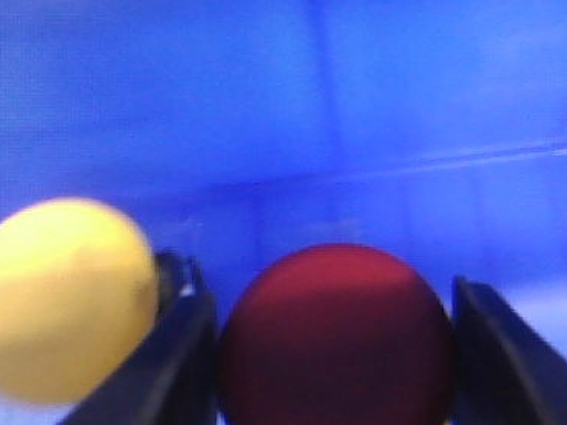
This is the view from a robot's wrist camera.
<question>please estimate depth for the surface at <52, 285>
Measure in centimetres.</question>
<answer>14.1 centimetres.</answer>
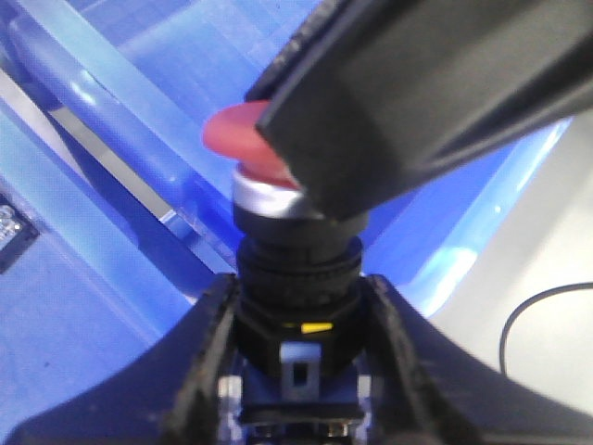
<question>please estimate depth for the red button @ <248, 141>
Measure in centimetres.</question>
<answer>8.8 centimetres.</answer>
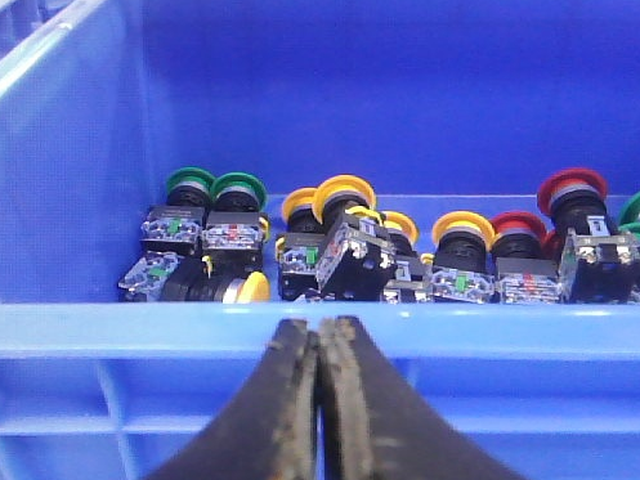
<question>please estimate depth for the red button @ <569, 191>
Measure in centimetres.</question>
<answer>36.4 centimetres.</answer>
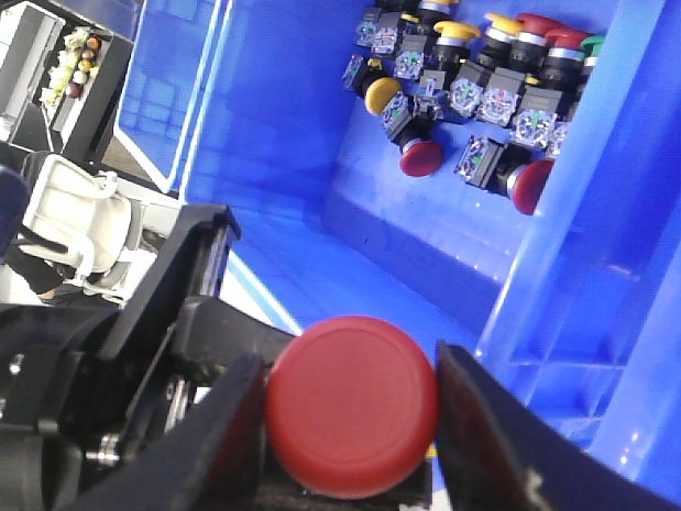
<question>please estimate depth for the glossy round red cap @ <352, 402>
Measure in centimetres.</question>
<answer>10.4 centimetres.</answer>
